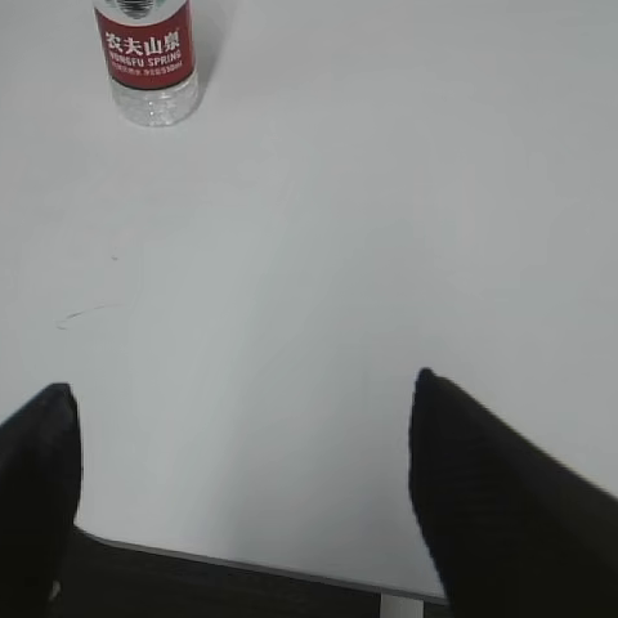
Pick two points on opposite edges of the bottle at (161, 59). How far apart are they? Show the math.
Real size ≈ 5.8 cm
Endpoints: (107, 65), (193, 56)
Apparent size = √((193 - 107)² + (65 - 56)²) = 86 px
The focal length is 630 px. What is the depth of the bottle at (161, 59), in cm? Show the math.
Distance = focal length · real size / apparent size = 630 · 5.8 / 86 = 42.5 cm
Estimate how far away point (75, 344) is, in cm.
37.0
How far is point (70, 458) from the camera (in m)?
0.110
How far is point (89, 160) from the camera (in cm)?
45.1
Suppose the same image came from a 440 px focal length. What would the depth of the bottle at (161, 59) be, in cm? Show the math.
Distance = focal length · real size / apparent size = 440 · 5.8 / 86 = 29.7 cm
